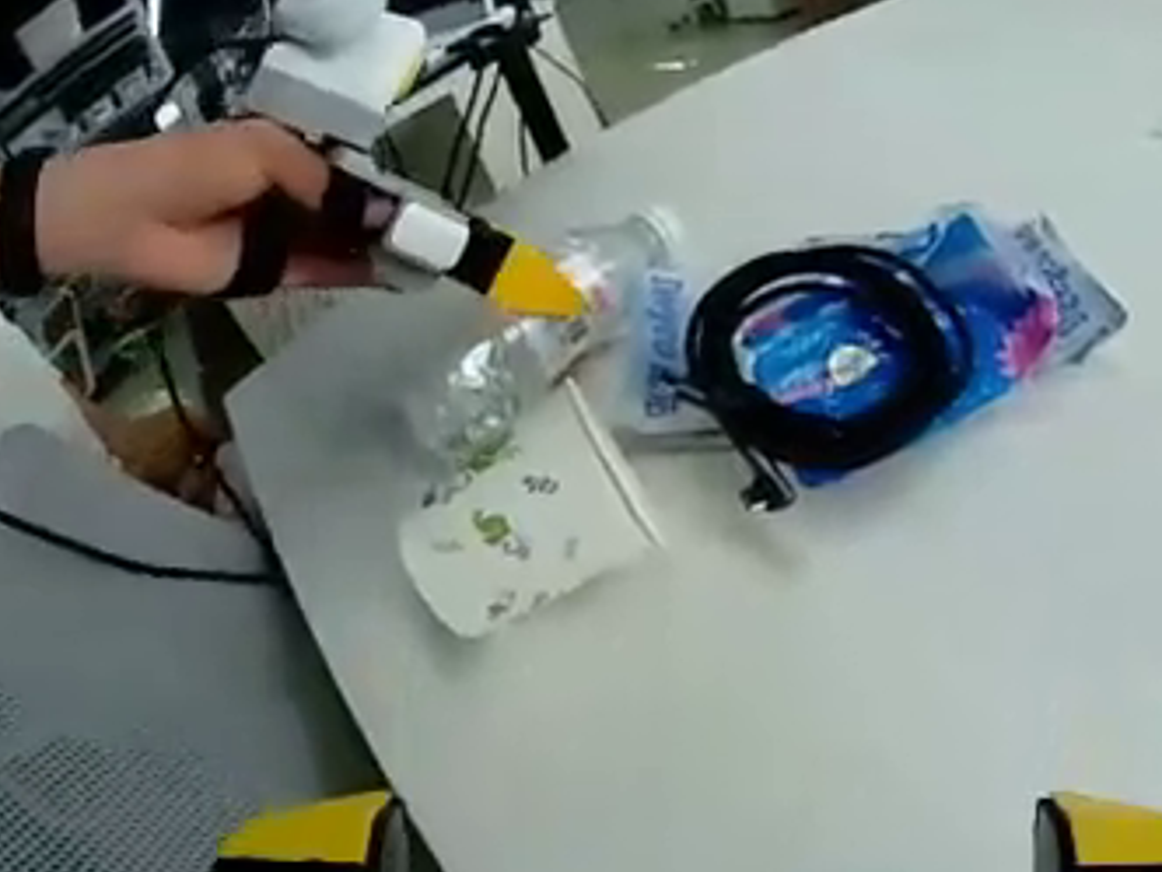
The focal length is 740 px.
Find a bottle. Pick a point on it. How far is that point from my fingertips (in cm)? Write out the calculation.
Where the fingertips would meet: at (757, 778), depth: about 12.8 cm
Bottle: at (467, 418), depth: about 36.6 cm
Ahead = object depth - fingertip depth = 36.6 - 12.8 = 23.8 cm
Right of the fingertips: about -12.8 cm
Down from the fingertips: about -8.5 cm
Total distance = sqrt(ahead^2 + right^2 + down^2) = sqrt(23.8^2 + (-12.8)^2 + (-8.5)^2) = 28.3 cm
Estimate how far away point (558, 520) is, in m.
0.23
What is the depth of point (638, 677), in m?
0.24
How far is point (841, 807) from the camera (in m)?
0.19
